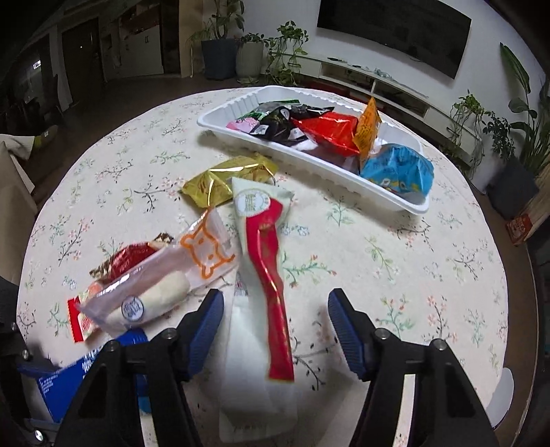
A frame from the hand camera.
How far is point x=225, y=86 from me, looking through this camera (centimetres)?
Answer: Approx. 170.8cm
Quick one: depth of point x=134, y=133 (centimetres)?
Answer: Approx. 24.5cm
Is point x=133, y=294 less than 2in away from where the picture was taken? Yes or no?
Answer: No
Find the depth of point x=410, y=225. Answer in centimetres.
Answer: Approx. 18.6cm
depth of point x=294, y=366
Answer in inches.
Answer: Approx. 4.4in
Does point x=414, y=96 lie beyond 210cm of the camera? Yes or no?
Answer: No
